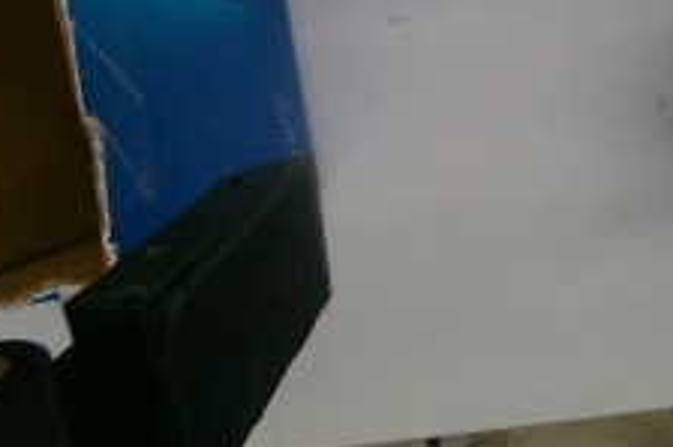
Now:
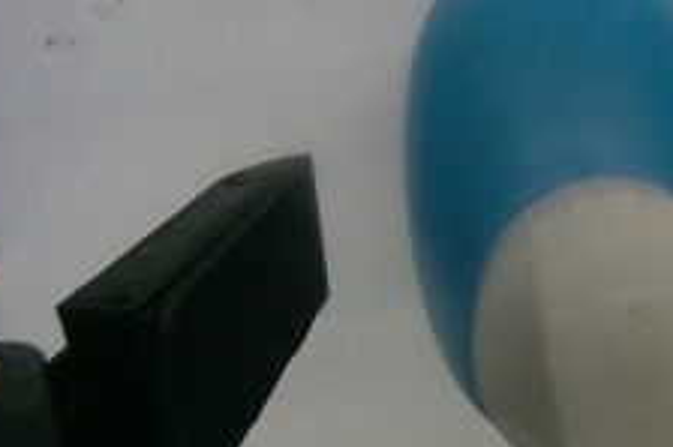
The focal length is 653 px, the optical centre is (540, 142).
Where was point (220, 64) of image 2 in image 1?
[512, 42]
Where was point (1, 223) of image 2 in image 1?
[337, 154]
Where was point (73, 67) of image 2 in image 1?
[405, 39]
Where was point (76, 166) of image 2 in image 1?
[397, 114]
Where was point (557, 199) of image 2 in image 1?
out of view
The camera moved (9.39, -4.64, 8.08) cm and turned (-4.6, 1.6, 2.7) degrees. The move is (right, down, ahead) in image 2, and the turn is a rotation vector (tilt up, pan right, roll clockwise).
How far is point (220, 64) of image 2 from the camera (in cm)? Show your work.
Same point in image 1: (512, 42)
Lens distortion: small
With the camera's turn undone = (512, 42) rotated by (4.6, -1.6, -2.7) degrees = (487, -11)
Disparity in x = 487 − 220 = 267 px
Pixels from centre = 487 − 540 = -53 px
Depth = (focal length × move right − pixels from centre × move ahead) / disparity = (653 × 9.39 − (-53) × 8.08) / 267 = (6131.67 − (-428.24)) / 267 = 6559.91 / 267 = 24.6 cm
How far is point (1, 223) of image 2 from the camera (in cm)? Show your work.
Same point in image 1: (337, 154)
Lens distortion: too large to triangulate
Estimated depth ≈ 24.8 cm
